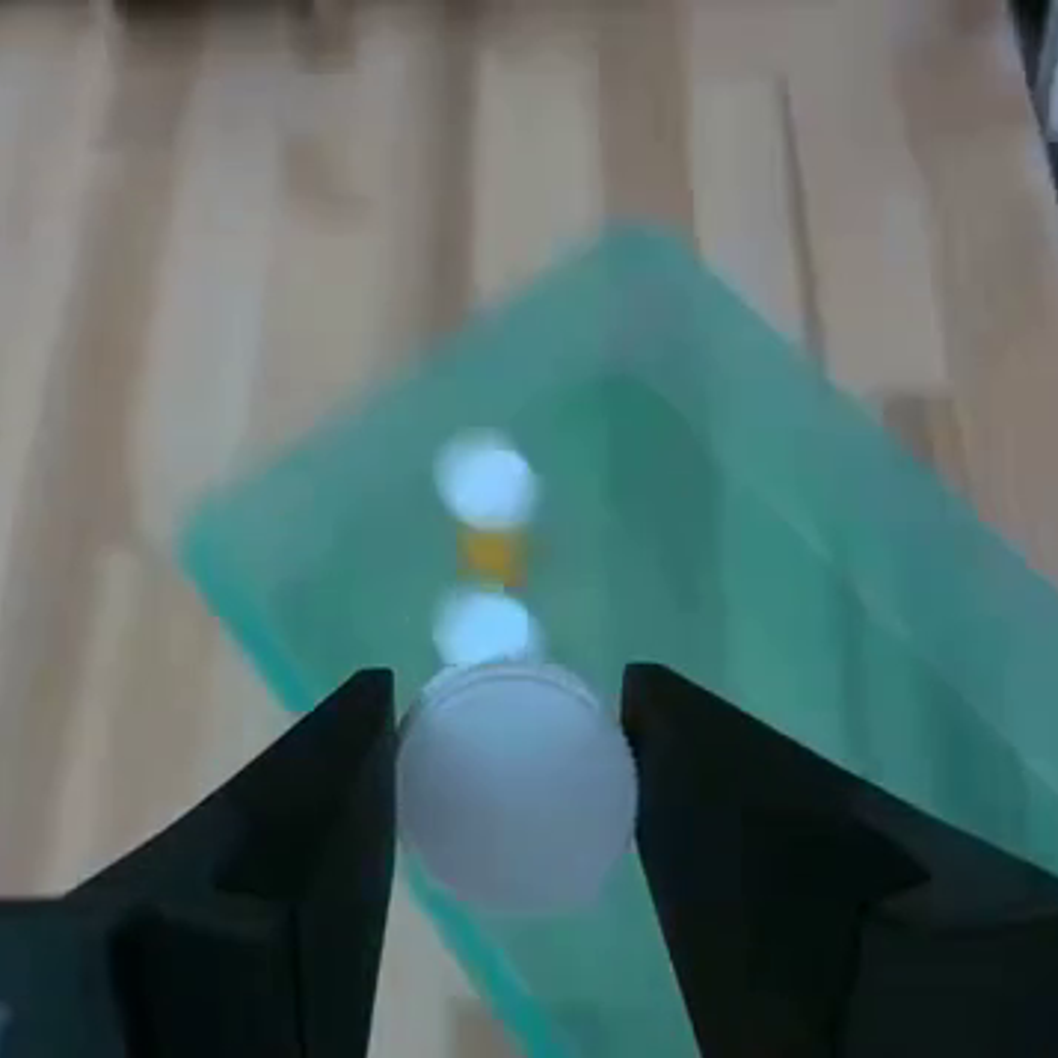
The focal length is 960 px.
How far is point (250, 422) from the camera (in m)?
0.37
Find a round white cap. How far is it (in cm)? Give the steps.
Pixel: (517, 780)
Endpoints: (517, 665), (517, 911)
Size in the image = 911 - 665 = 246 px
Physical size ~ 2.5 cm
Depth = focal length * physical size / size in the image = 960 * 2.5 / 246 = 9.8 cm
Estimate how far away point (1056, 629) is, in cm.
29.6
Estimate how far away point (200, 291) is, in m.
0.40
